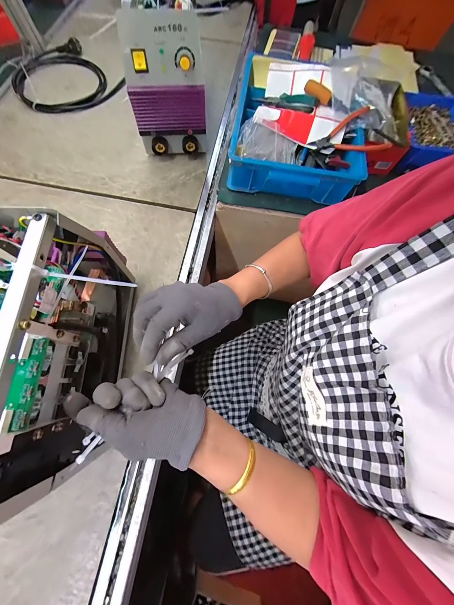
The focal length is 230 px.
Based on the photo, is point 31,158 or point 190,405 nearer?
point 190,405

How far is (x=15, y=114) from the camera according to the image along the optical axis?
21.60 inches

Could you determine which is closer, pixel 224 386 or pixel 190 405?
pixel 190 405

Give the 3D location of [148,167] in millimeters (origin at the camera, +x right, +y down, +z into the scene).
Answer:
(-199, -338, 543)

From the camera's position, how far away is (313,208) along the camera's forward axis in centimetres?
53.3

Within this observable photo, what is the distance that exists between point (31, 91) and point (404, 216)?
0.891m

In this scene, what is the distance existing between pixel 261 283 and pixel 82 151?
59.4 cm

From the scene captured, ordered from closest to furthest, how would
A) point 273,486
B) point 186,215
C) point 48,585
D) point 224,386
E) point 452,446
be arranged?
point 452,446 < point 273,486 < point 48,585 < point 186,215 < point 224,386

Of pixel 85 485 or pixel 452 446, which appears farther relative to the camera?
pixel 85 485

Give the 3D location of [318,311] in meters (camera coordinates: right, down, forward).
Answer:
(0.116, 0.011, 0.300)

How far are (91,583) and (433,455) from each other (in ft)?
1.494

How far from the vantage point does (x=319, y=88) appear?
510 mm

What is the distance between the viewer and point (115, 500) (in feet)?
1.158

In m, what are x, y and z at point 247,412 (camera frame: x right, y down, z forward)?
(0.046, 0.252, 0.546)

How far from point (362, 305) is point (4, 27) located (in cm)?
128.7

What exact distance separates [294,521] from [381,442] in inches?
5.98

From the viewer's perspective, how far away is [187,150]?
53.6 cm

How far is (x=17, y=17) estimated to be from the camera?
0.567 m

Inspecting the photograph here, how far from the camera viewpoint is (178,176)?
540 mm

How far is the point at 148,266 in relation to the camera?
47.3 centimetres

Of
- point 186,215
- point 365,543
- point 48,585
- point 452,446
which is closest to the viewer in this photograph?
point 452,446

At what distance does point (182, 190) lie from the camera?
1.742 feet

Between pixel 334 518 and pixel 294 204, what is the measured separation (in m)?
0.529
